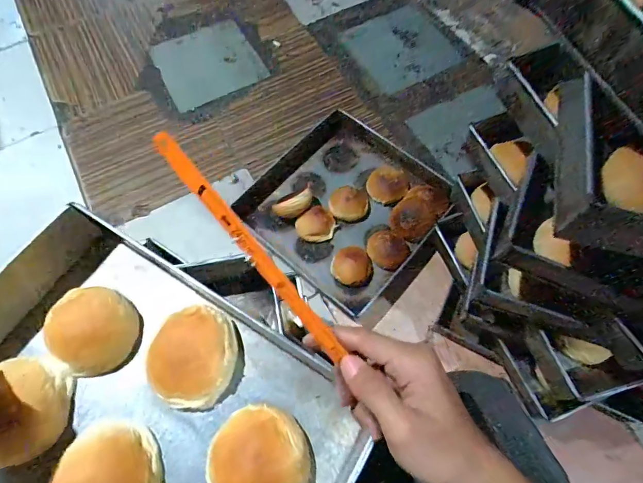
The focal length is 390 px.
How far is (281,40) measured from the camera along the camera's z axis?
4.170 ft

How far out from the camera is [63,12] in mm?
1337

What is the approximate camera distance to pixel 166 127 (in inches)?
44.44

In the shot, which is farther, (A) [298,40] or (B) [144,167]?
(A) [298,40]

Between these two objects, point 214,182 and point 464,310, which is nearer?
point 464,310

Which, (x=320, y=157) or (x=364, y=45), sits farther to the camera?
(x=364, y=45)

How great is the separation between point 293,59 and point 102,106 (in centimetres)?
60.5

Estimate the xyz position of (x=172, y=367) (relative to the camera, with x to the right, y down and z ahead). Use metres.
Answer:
(-0.154, 0.130, 0.404)

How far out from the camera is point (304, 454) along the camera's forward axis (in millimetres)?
383

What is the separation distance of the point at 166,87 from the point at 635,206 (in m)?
1.209

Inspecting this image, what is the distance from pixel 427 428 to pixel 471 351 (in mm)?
634

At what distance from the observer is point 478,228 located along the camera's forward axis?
721 mm

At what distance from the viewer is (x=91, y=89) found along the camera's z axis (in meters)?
1.215

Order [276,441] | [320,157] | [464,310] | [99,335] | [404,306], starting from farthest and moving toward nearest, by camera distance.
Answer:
[320,157] → [404,306] → [464,310] → [99,335] → [276,441]

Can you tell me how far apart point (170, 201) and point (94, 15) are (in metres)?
0.795

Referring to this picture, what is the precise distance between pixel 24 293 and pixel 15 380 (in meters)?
0.099

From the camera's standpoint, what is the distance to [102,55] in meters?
1.265

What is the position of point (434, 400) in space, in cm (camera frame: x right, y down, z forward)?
(7.2, 10.2, 25.1)

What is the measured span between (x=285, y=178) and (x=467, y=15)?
0.816 m

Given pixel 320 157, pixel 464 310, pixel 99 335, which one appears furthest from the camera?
pixel 320 157

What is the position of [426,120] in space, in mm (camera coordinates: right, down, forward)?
(303, -349, 1129)

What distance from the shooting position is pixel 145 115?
1.155m

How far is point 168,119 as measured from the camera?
3.726 feet
